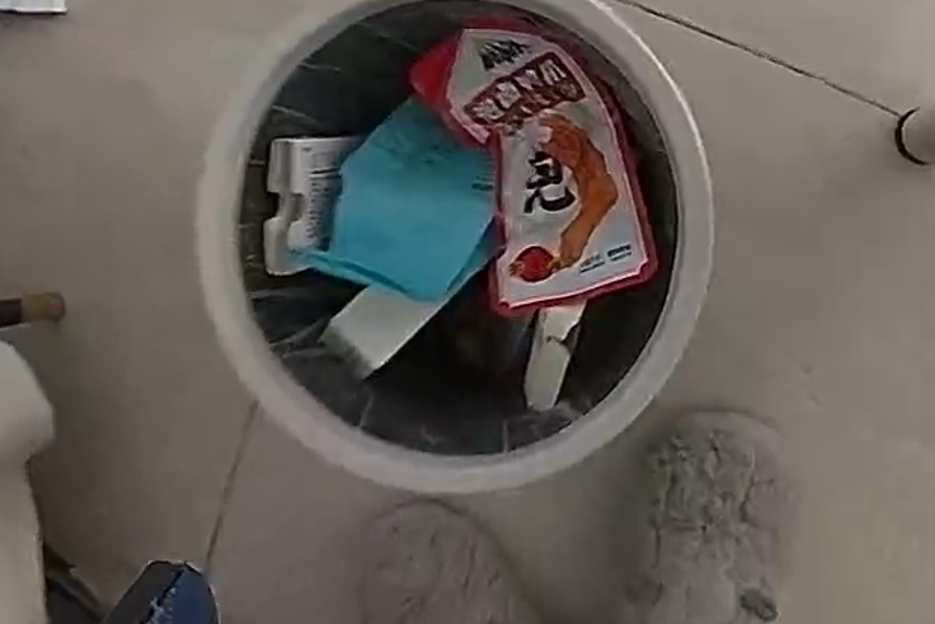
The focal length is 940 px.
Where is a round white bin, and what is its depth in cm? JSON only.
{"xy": [410, 428], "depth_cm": 45.5}
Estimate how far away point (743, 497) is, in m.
0.647
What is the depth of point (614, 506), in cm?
69.5
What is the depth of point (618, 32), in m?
0.404
